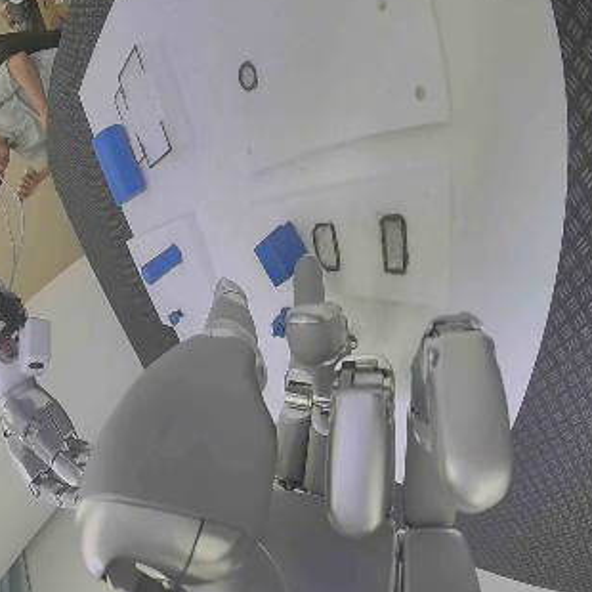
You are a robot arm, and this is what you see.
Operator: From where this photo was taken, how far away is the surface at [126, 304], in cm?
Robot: Depth: 44.2 centimetres.
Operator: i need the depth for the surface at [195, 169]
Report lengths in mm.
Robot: Around 173 millimetres.
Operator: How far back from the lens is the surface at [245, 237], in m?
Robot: Roughly 0.177 metres.
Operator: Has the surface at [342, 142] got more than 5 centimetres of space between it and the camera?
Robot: yes
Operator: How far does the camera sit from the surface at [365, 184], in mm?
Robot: About 116 millimetres.
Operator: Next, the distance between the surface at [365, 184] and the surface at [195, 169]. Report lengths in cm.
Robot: Just about 12.3 centimetres.
